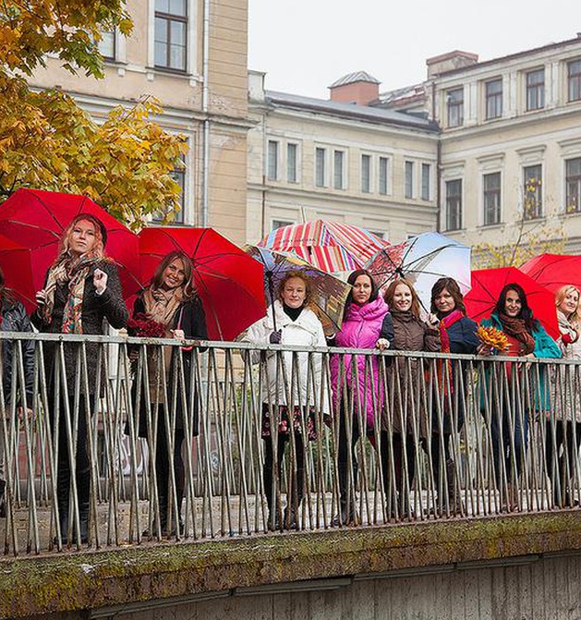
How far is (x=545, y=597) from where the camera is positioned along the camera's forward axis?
12.2 meters

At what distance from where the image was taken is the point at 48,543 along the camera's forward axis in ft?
27.4

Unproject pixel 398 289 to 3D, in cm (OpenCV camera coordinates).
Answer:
(74, -14, 1116)

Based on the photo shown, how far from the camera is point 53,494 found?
819 cm

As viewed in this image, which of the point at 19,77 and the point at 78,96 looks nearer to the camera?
the point at 19,77

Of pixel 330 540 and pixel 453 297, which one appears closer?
pixel 330 540

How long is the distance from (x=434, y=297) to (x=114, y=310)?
322 centimetres

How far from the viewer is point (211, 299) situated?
10622mm

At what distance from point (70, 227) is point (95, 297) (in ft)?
1.51

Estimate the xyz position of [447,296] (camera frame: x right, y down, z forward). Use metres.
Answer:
(1.12, -0.10, 11.62)

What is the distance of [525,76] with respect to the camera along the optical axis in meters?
61.7

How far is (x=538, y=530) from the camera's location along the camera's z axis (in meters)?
11.4

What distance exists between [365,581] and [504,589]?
1740 millimetres

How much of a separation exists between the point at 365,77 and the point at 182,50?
36.6 metres

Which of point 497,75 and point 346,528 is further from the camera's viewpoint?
point 497,75

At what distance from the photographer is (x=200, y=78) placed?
35138 mm

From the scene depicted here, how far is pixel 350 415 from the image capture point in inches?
399

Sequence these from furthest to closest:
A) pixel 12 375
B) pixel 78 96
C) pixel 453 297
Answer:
pixel 78 96 → pixel 453 297 → pixel 12 375

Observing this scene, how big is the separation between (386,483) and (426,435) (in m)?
0.45

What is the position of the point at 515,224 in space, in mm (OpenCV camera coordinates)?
(8190, -3122, 59271)

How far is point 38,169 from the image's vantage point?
46.5ft

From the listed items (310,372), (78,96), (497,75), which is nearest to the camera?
(310,372)

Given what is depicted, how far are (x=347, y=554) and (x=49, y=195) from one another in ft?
9.74
